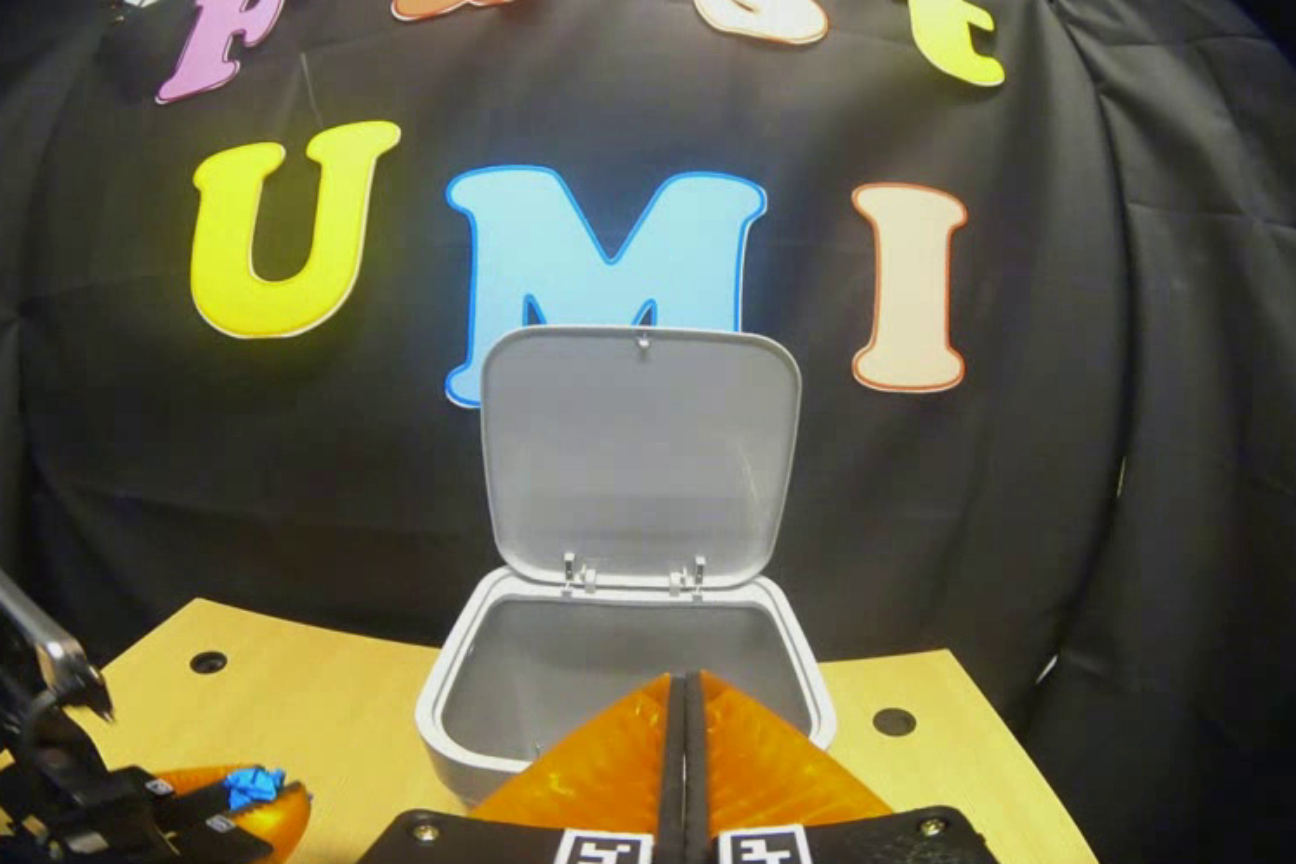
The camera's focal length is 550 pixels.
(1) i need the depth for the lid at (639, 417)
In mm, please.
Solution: Approximately 337 mm.
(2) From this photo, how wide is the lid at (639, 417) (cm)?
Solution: My estimate is 19.6 cm.
